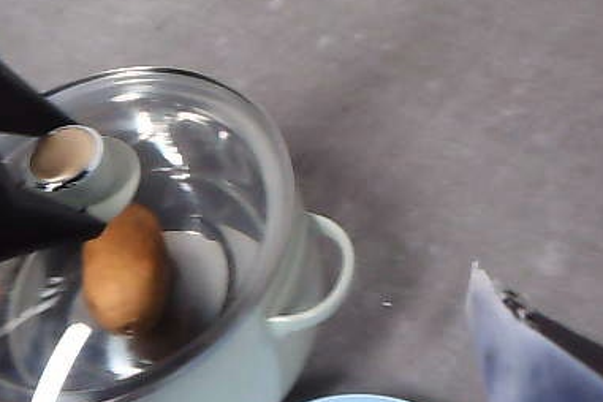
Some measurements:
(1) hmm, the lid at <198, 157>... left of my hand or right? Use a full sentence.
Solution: Relative to the end effector, the lid at <198, 157> falls on the left.
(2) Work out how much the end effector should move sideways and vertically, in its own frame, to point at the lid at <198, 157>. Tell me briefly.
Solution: Move 2.0 cm left and 10.6 cm down.
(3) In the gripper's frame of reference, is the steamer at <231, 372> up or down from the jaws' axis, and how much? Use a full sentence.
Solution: Viewed through the wrist-mounted camera, the steamer at <231, 372> is displaced vertically from the gripper's boresight by 17.2 cm down.
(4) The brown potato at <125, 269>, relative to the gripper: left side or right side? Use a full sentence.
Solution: To grasp the brown potato at <125, 269>, the jaws have to slide left.
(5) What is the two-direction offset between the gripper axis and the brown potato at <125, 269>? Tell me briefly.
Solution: The gripper should go 6.1 cm left and 14.3 cm down.
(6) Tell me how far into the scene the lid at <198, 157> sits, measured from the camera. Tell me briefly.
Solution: The lid at <198, 157> sits 50.4 cm from the camera.
